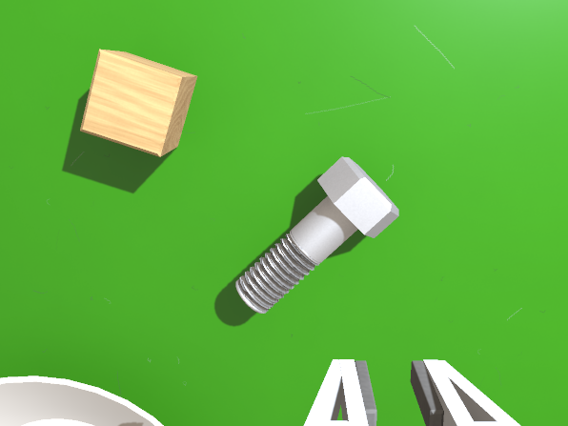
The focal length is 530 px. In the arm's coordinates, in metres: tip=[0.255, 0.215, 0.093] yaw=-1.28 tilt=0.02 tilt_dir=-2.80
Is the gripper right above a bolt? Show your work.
Bolt: pixel (318, 233)
Spot straight below the gripper: (345, 216)
Error right in the image ~ -0.011 m
Error up in the image ~ -0.008 m
Image right, in the arm's axes = (cos(yaw), sin(yaw)) = (cos(-1.28), sin(-1.28)) = (0.287, -0.958)
Image up, in the arm's axes = (-sin(yaw), cos(yaw)) = (0.958, 0.287)
Move = error right * image right + error up * image up = -0.011 * (0.287, -0.958) + (-0.008) * (0.958, 0.287) = (-0.011, 0.008) m
Target = tip + move = (0.255, 0.215) + (-0.011, 0.008) = (0.244, 0.223) m
Distance to move = sqrt((-0.011)**2 + 0.008**2) = 0.014 m
Lined up (within 0.02 m)? 0.014 < 0.02, so yes
